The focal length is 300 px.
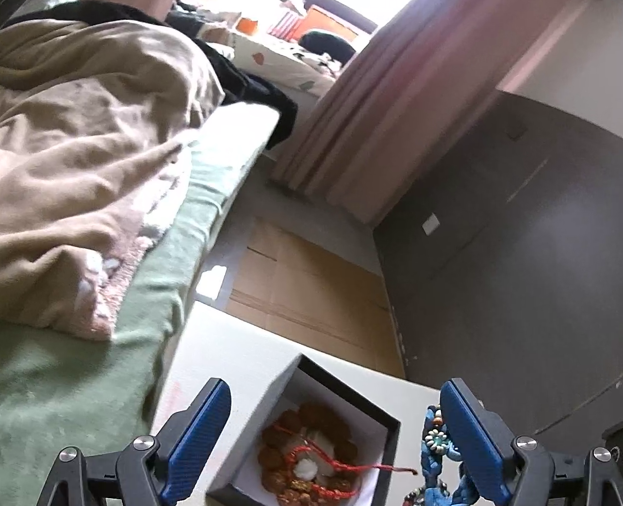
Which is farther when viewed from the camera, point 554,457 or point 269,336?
point 269,336

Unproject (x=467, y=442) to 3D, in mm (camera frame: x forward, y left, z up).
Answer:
(73, -50, -60)

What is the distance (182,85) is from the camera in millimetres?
396

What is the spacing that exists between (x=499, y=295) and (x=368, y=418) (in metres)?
0.810

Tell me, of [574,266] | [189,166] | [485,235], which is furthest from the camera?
[485,235]

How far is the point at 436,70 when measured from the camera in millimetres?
1176

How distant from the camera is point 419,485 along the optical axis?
0.223 m

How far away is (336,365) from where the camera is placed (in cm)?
30.0

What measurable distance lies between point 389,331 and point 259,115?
958mm

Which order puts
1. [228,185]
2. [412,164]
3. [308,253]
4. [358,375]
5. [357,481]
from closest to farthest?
1. [357,481]
2. [358,375]
3. [228,185]
4. [308,253]
5. [412,164]

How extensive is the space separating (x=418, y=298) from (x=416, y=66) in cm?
111.2

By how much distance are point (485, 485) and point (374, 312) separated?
3.945 feet

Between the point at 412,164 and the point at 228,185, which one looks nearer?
the point at 228,185

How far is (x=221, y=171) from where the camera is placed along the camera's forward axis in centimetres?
50.1

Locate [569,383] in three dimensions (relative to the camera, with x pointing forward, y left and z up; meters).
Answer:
(0.462, -0.622, -0.288)

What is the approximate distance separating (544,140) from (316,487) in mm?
1299

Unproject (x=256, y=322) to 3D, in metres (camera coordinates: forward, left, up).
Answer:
(0.871, 0.168, -0.205)

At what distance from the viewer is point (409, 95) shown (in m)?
1.267

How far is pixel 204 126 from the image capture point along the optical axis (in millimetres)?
593

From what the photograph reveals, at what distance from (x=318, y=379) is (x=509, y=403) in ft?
2.329

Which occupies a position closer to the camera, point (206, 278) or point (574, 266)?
point (574, 266)

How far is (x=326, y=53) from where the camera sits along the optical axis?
1.352 meters

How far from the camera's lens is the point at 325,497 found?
0.537ft
